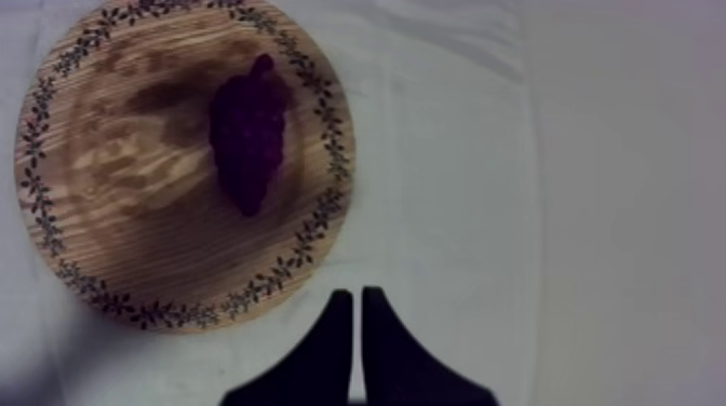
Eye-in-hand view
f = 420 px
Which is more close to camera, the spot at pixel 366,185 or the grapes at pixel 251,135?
The grapes at pixel 251,135.
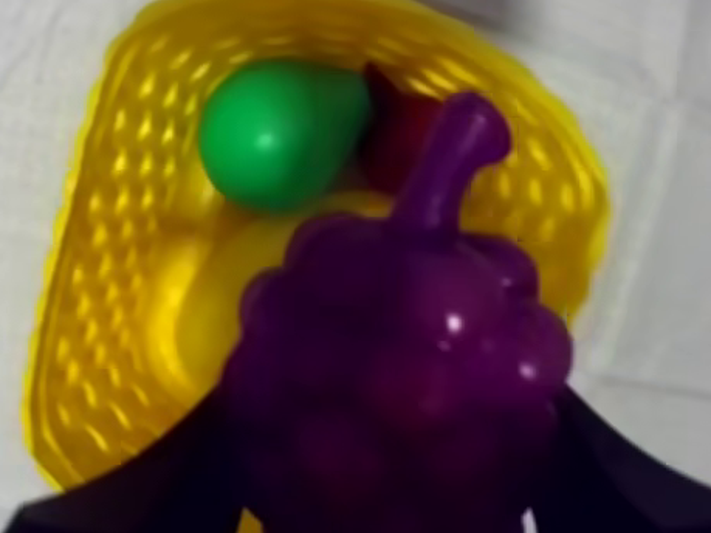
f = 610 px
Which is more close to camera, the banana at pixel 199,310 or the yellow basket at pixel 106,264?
The yellow basket.
